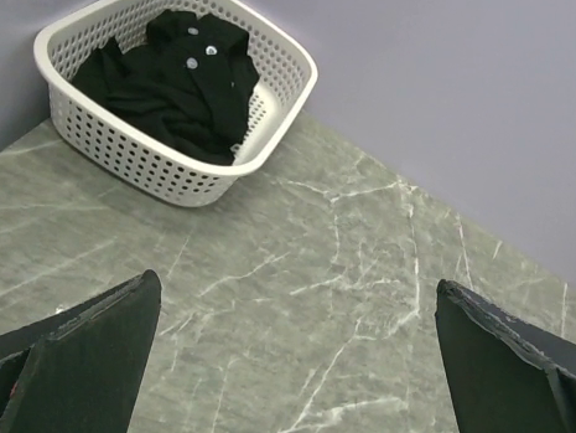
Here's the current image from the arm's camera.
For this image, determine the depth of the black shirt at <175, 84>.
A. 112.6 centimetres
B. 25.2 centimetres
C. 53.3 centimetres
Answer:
C
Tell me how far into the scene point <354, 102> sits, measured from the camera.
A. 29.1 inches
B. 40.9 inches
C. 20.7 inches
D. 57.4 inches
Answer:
A
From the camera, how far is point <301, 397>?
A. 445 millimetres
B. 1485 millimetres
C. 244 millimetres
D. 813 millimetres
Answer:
A
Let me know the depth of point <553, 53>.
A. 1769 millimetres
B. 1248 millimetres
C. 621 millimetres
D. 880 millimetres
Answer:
C
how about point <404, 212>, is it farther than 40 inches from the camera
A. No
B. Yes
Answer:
A
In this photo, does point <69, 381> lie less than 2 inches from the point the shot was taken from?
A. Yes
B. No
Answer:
B
